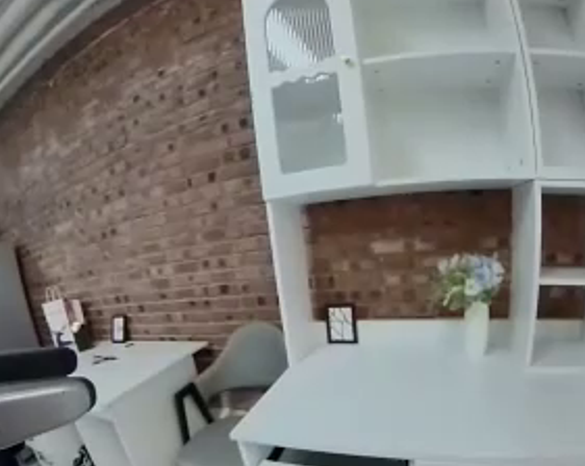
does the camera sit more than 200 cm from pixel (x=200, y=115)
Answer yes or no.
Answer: No.
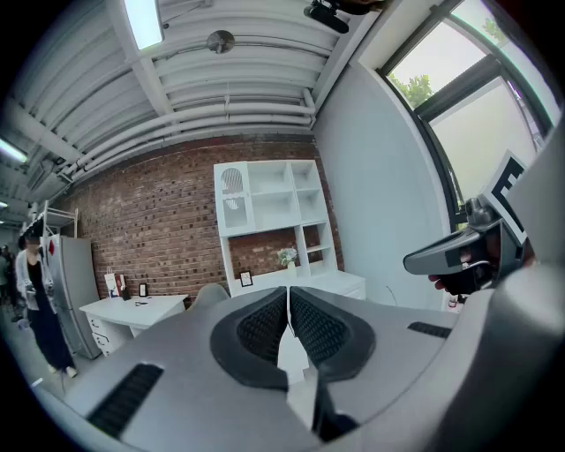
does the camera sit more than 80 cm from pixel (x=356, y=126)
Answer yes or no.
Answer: Yes.
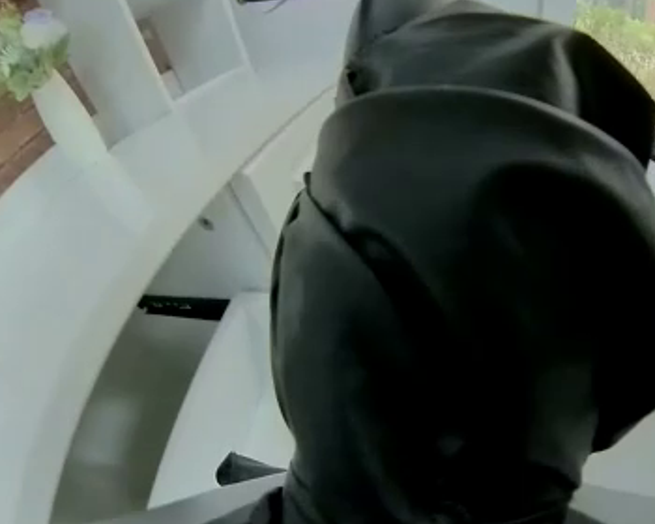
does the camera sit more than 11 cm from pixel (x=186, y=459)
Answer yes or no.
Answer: Yes.
